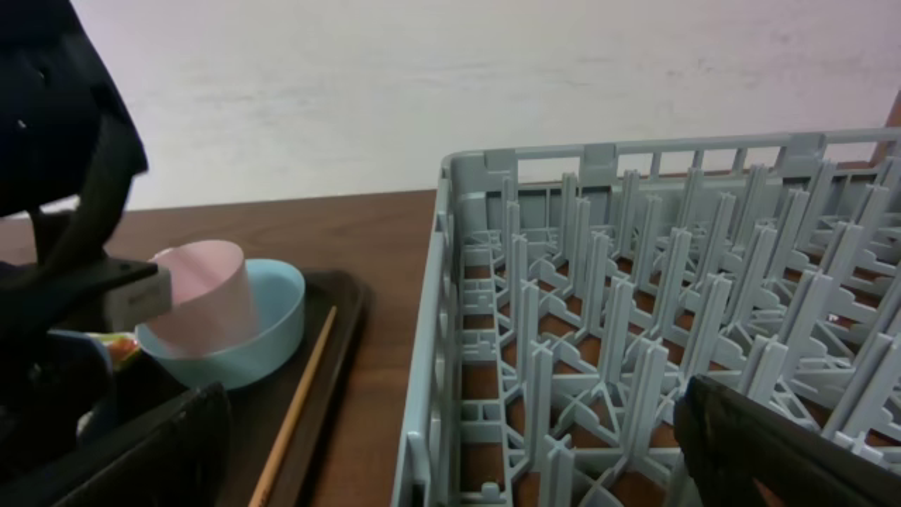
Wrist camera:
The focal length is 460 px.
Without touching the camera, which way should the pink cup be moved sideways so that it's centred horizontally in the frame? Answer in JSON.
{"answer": "right"}
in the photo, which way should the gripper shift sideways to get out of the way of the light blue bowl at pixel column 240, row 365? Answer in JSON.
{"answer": "right"}
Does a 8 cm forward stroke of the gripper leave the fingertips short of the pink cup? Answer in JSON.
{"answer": true}
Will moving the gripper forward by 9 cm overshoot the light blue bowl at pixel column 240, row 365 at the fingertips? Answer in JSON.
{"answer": false}
